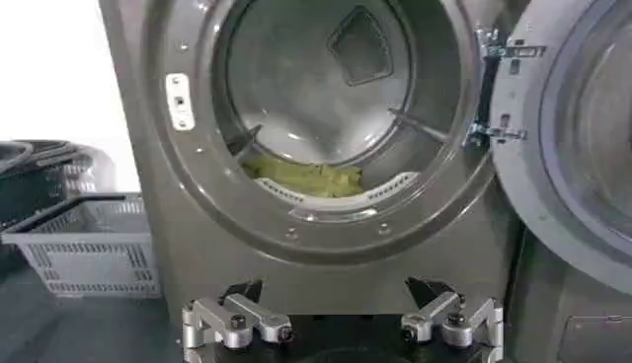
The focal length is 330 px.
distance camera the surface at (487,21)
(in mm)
302 millimeters

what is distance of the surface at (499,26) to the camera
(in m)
0.302 meters

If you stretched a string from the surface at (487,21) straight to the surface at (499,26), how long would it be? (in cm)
1.2 centimeters

